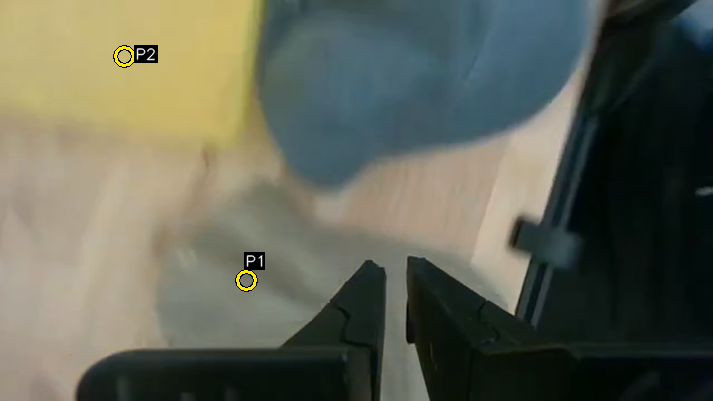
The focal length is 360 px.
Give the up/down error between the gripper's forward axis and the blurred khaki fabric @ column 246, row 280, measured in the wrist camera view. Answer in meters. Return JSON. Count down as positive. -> {"down_m": 0.07}
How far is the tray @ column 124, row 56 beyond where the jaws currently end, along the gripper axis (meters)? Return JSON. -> {"estimate_m": 0.13}
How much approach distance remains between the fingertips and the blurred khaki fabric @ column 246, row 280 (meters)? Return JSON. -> {"estimate_m": 0.10}
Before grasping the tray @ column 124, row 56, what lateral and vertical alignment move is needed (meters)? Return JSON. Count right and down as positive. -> {"right_m": -0.15, "down_m": -0.07}
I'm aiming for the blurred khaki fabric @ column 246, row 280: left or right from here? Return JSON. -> {"estimate": "left"}
